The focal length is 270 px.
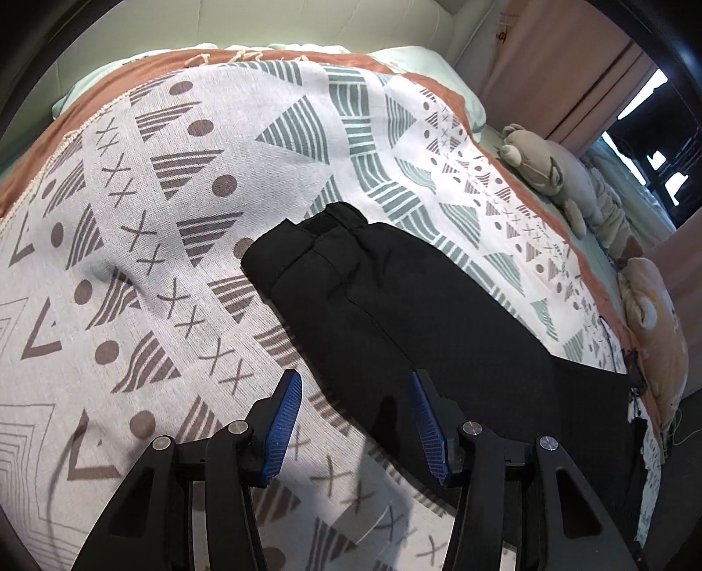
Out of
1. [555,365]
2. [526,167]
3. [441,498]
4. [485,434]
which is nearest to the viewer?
[485,434]

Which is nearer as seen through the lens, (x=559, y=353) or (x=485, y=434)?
(x=485, y=434)

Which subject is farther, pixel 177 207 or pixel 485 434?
pixel 177 207

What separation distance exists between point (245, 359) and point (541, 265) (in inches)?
15.80

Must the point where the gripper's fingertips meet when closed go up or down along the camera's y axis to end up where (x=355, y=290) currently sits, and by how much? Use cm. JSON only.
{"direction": "up", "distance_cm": 4.4}

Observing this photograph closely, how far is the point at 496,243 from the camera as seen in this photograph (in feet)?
0.995

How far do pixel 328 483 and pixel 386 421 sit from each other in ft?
0.155

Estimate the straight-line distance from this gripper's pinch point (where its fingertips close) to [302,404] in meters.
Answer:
0.030

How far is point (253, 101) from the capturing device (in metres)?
0.140

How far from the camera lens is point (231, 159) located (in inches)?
5.42

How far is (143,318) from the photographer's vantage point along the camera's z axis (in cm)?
11.1

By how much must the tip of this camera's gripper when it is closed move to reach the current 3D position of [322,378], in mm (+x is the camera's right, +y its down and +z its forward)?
(-16, 6, 12)

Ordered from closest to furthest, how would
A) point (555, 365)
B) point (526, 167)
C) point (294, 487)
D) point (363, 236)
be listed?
point (294, 487) → point (363, 236) → point (555, 365) → point (526, 167)

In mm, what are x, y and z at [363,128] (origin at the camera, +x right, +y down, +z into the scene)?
(11, -176, 228)

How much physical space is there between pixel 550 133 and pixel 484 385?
1.272 meters

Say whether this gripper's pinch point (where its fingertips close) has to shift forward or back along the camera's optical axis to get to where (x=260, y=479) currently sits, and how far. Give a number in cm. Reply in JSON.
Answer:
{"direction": "back", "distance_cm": 6.8}

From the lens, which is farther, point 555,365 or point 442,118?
point 442,118

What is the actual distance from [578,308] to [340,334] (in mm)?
398

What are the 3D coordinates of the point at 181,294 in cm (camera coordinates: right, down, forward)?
(-9.5, -0.6, 12.8)

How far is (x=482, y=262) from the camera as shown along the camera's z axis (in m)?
0.269

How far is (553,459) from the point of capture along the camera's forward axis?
0.054m

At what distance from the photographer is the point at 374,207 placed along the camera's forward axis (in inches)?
9.23

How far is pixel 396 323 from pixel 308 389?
6.9 centimetres

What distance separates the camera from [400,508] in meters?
0.118

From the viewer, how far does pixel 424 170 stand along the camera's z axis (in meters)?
0.306

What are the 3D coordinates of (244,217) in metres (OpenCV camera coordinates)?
(-0.068, -0.055, 0.154)

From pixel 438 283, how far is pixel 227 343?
153 millimetres
